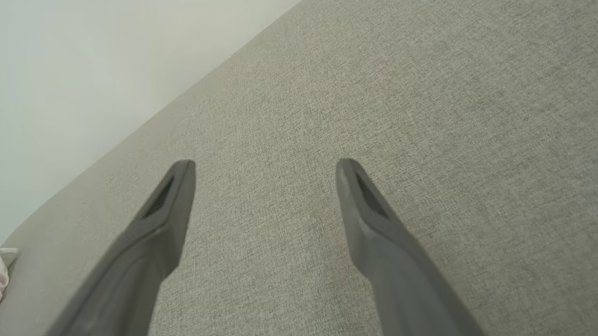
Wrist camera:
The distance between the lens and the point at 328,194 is 20 cm.
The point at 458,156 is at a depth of 17 cm.
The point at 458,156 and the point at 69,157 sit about 74 cm from each other.
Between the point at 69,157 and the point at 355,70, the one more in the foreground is the point at 355,70.
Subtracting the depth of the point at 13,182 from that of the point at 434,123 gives -53 cm.
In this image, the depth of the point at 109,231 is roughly 31 cm.
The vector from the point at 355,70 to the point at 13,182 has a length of 81 cm.
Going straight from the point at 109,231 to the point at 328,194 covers 22 cm.
